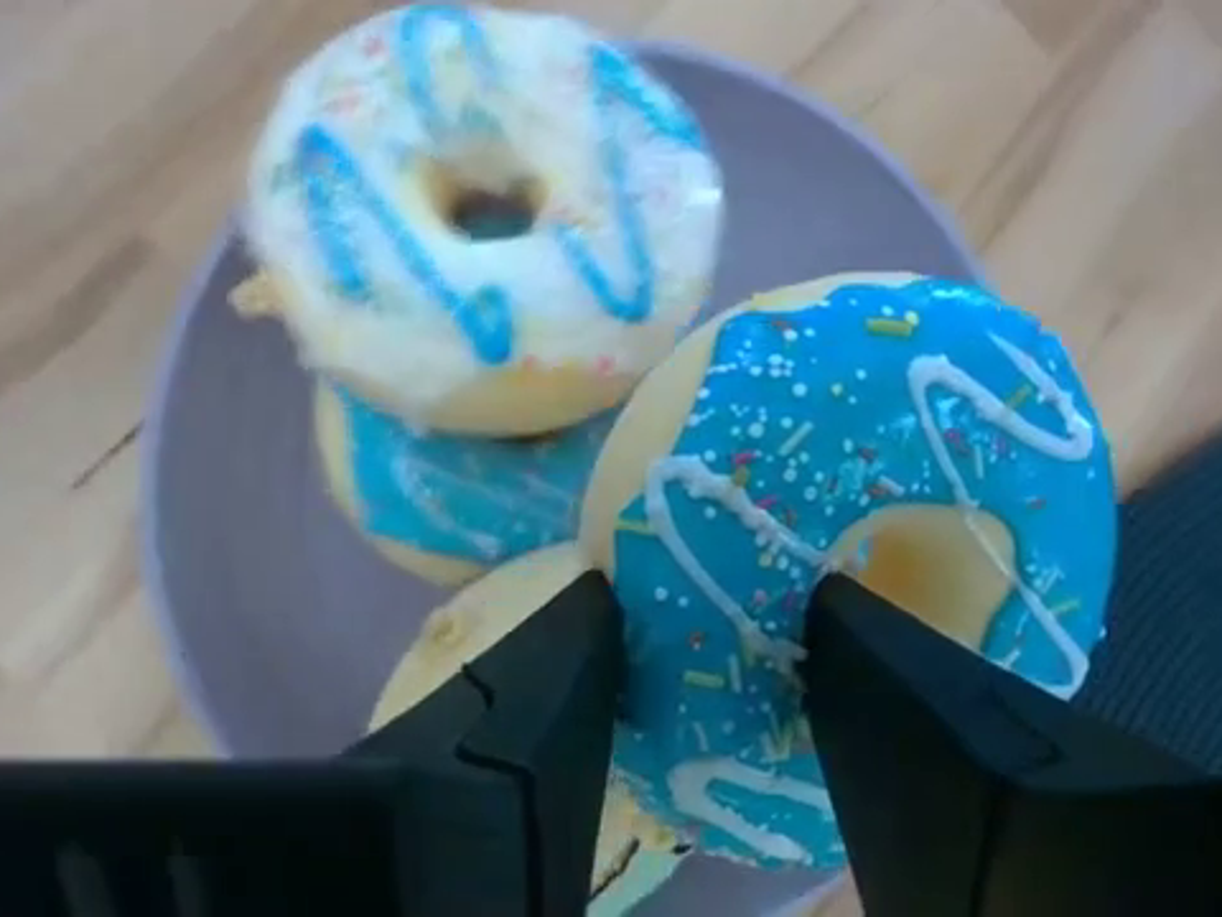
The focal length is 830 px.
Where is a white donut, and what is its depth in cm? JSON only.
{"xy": [467, 126], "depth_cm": 14.0}
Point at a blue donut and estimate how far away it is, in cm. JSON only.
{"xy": [884, 406], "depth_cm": 9.6}
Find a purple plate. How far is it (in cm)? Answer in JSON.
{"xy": [291, 612], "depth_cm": 17.8}
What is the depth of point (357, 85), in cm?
13.8
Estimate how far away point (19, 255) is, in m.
0.172
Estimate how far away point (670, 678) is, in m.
0.098
